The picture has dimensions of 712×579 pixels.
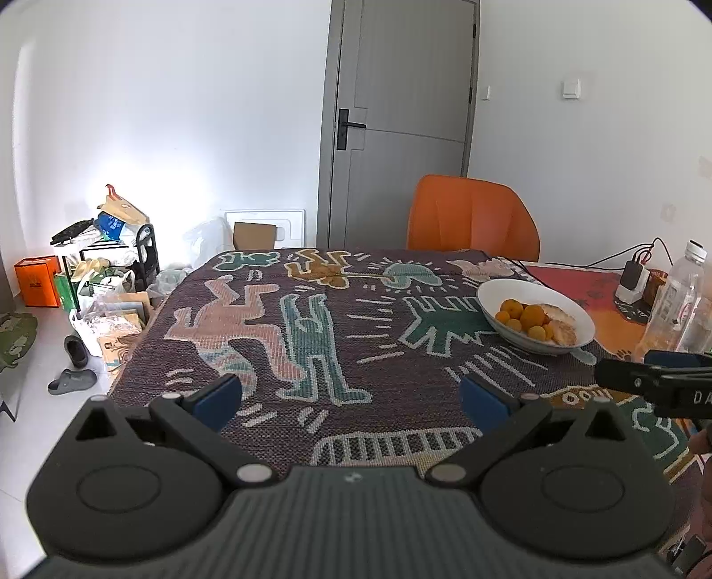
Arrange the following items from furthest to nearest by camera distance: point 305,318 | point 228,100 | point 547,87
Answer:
point 228,100 > point 547,87 > point 305,318

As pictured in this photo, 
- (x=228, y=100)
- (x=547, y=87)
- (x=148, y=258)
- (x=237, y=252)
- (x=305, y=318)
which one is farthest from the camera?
(x=148, y=258)

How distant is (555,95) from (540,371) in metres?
1.295

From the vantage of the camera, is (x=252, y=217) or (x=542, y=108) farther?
(x=252, y=217)

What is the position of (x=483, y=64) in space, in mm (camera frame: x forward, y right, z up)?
(1473, 769, 1362)

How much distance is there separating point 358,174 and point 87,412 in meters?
1.870

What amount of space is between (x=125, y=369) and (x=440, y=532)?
400mm

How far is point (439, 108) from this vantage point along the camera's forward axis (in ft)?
5.447

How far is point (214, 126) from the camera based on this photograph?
1526mm

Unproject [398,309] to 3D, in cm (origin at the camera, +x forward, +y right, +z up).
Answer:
(49.4, 6.9, -1.7)

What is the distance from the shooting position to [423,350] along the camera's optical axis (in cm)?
41.2

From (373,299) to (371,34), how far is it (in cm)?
170.6

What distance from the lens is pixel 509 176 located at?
1450 mm

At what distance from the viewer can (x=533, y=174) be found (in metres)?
1.264

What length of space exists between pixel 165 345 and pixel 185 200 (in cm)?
163.3

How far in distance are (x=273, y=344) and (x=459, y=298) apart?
0.320m

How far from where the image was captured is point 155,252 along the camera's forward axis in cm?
175.9

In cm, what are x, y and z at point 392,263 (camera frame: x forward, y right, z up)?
(66.1, 8.1, 6.8)

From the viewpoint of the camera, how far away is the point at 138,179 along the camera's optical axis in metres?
1.566

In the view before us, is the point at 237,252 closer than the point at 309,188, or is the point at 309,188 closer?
the point at 237,252

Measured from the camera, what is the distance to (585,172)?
3.108 ft

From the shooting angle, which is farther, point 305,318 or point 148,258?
point 148,258

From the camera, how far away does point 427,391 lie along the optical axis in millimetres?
345
